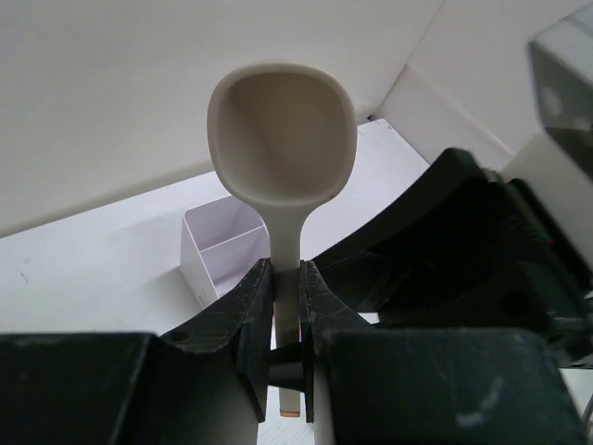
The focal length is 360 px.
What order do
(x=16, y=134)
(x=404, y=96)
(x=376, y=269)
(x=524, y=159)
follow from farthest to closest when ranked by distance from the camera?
1. (x=404, y=96)
2. (x=16, y=134)
3. (x=376, y=269)
4. (x=524, y=159)

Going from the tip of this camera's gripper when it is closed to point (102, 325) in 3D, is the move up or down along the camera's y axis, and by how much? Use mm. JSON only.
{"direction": "down", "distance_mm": 107}

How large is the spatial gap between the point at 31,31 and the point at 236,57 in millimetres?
235

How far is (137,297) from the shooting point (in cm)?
48.4

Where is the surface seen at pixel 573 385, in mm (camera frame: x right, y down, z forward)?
(498, 286, 652)

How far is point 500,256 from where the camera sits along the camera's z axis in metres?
0.13

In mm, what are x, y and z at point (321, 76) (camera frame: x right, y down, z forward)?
(7, -47, 112)

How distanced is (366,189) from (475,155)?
0.26 meters

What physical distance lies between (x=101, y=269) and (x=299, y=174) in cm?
45.4

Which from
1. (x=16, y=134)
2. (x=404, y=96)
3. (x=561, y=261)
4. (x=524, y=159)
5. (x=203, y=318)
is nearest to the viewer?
(x=203, y=318)

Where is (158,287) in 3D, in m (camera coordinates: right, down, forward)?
(-0.194, 0.083, 0.500)

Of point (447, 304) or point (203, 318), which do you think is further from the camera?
point (447, 304)

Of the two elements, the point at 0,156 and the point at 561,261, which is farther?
the point at 0,156

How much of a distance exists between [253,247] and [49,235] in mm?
279

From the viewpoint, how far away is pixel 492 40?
2.232 ft

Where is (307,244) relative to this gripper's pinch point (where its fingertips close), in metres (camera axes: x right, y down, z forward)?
(0.020, 0.012, 0.474)

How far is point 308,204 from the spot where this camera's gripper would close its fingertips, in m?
0.03

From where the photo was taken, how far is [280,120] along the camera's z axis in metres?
0.12

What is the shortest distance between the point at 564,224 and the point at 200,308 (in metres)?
0.46

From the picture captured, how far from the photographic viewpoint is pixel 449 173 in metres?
0.14

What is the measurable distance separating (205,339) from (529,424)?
5.5 cm

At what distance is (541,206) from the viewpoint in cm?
12.9

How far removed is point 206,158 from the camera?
0.63 meters

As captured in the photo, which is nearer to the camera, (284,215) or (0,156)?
(284,215)

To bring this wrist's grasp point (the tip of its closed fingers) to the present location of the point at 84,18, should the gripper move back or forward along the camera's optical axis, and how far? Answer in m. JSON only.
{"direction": "forward", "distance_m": 0.182}

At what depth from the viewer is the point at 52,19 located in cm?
31.6

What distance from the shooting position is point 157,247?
531 millimetres
